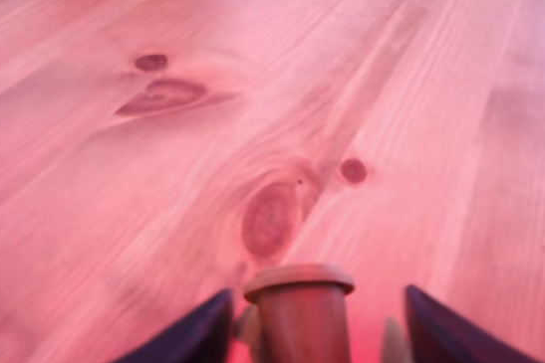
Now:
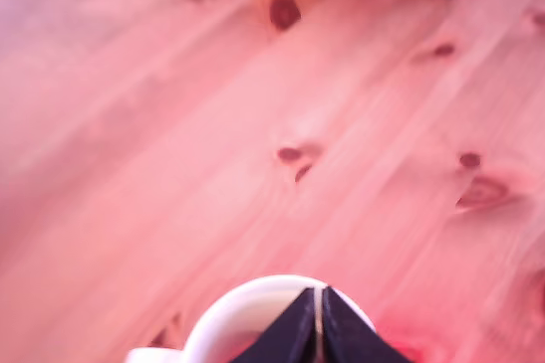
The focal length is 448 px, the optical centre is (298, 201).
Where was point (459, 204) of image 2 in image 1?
[120, 113]
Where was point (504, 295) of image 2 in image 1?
[171, 229]
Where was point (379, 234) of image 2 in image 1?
out of view
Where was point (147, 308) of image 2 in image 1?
out of view
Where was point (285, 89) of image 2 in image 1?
out of view
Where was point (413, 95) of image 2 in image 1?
[82, 1]
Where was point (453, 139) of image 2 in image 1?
[131, 41]
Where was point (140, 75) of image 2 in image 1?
out of view
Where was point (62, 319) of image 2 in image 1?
out of view
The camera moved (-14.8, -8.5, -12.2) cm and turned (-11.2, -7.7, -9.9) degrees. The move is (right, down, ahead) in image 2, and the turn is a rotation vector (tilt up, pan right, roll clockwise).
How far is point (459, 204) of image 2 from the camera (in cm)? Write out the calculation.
Match in image 1: (120, 113)
Lens distortion: small
Without the rotation = (120, 113) rotated by (11.2, 7.7, 9.9) degrees = (203, -2)
Shift in x = 203 − 459 = -256 px
Pixels from centre = 203 − 298 = -95 px
Depth = (focal length × move right − pixels from centre × move ahead) ÷ shift = (448 × (-14.8) − (-95) × (-12.2)) ÷ (-256) = (-6630.4 − 1159) ÷ (-256) = -7789.4 ÷ (-256) = 30.4 cm
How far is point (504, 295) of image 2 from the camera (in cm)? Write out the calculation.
Match in image 1: (171, 229)
Lens distortion: small
Without the rotation = (171, 229) rotated by (11.2, 7.7, 9.9) degrees = (238, 125)
Shift in x = 238 − 504 = -266 px
Pixels from centre = 238 − 298 = -60 px
Depth = (focal length × move right − pixels from centre × move ahead) ÷ shift = (448 × (-14.8) − (-60) × (-12.2)) ÷ (-266) = (-6630.4 − 732) ÷ (-266) = -7362.4 ÷ (-266) = 27.7 cm
